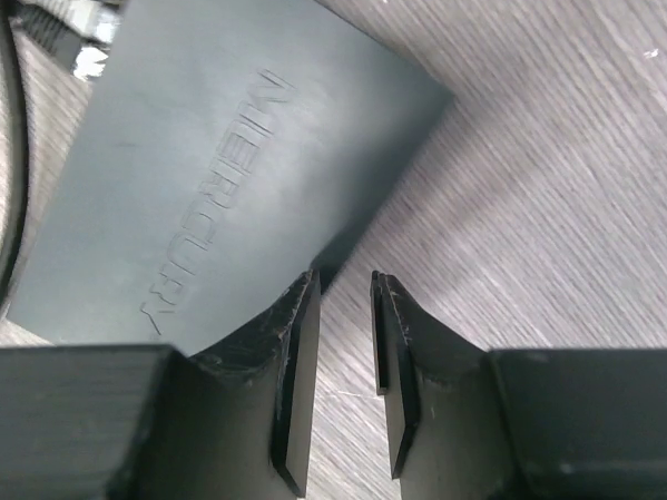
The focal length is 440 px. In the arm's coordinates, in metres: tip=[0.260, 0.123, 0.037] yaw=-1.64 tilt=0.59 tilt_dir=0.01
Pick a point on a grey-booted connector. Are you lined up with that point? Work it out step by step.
Grey-booted connector: pixel (84, 59)
Spot straight below the gripper: (353, 258)
Offset right in the image ~ -0.091 m
Offset up in the image ~ 0.074 m
Image right, in the arm's axes = (cos(yaw), sin(yaw)) = (cos(-1.64), sin(-1.64)) = (-0.069, -0.998)
Image up, in the arm's axes = (-sin(yaw), cos(yaw)) = (0.998, -0.069)
Move = offset right * image right + offset up * image up = -0.091 * (-0.069, -0.998) + 0.074 * (0.998, -0.069) = (0.080, 0.086) m
Goal = tip + move = (0.260, 0.123) + (0.080, 0.086) = (0.340, 0.209) m
Length of the move = sqrt(0.080**2 + 0.086**2) = 0.117 m
Lined up (within 0.02 m)? 0.117 >= 0.02, so no
